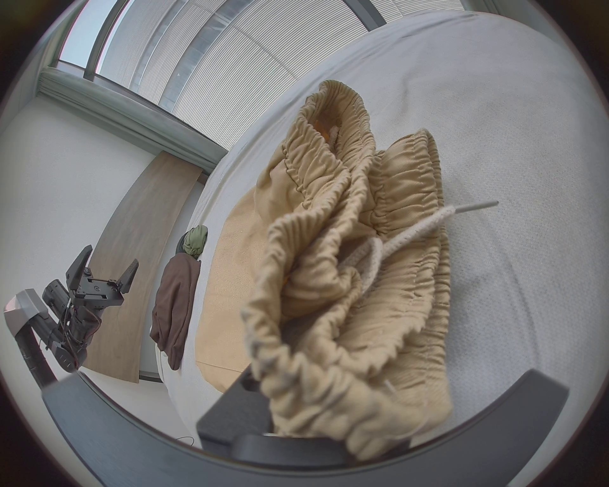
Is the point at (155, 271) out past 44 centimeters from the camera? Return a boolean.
true
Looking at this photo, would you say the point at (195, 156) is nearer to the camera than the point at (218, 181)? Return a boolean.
false
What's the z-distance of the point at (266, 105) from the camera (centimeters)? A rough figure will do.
From where the picture was taken, the point at (266, 105) is about 92 centimeters away.
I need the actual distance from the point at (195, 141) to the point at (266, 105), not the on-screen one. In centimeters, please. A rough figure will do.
From the point at (195, 141) to the point at (266, 105) it is 58 centimeters.
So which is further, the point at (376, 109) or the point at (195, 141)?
When the point at (376, 109) and the point at (195, 141) are compared by camera distance, the farther is the point at (195, 141).
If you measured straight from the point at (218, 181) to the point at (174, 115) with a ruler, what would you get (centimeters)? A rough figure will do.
Taking depth into account, the point at (218, 181) and the point at (174, 115) are 91 centimeters apart.
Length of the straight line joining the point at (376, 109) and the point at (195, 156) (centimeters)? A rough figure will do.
The actual distance between the point at (376, 109) and the point at (195, 156) is close to 140 centimeters.
